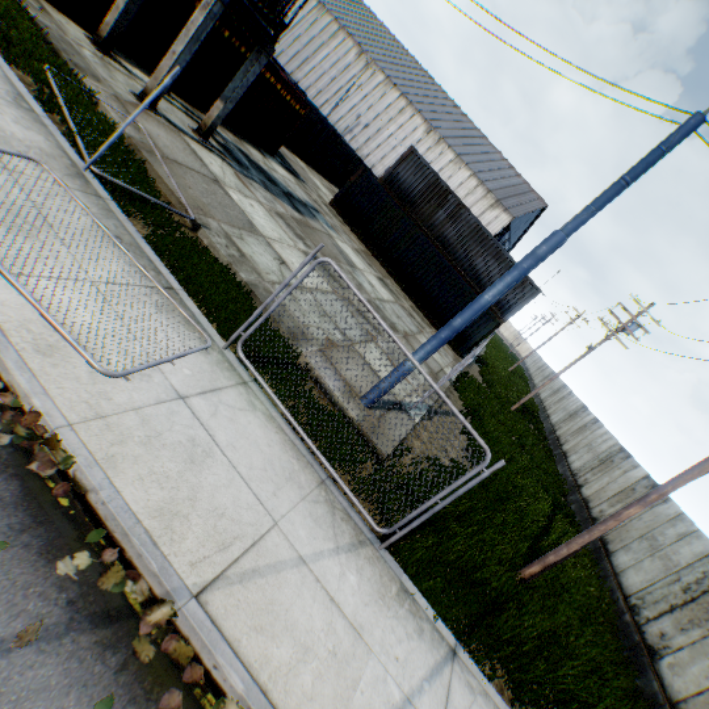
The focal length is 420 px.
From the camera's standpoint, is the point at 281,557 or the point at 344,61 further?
the point at 344,61

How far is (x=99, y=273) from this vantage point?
18.5ft

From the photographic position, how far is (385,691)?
4.29m

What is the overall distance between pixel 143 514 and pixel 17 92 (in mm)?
7549

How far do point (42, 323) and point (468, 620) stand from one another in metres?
7.19

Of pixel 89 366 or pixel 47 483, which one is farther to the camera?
pixel 89 366

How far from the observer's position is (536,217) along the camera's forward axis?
60.1 meters

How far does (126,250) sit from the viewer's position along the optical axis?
21.1 ft

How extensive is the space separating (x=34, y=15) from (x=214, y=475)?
1213 centimetres

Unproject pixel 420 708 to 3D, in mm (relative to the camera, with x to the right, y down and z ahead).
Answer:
(751, 3933, 4462)

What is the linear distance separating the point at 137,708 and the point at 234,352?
474 centimetres

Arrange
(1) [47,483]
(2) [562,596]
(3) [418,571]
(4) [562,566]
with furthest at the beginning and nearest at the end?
1. (4) [562,566]
2. (2) [562,596]
3. (3) [418,571]
4. (1) [47,483]

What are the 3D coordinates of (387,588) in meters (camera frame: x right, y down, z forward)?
(0.47, 3.13, 5.46)

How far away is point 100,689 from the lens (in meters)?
2.90

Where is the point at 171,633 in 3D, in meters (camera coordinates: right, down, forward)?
(-1.47, 2.28, 3.43)

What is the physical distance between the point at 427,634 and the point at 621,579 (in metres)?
11.0

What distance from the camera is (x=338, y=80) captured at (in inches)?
2085

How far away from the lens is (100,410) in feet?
13.9

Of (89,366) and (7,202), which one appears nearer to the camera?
(89,366)

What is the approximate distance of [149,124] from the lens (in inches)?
440

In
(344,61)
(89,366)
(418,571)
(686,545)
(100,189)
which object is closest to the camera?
(89,366)

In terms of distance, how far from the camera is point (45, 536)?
10.9 feet

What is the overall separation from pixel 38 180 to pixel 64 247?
134 centimetres
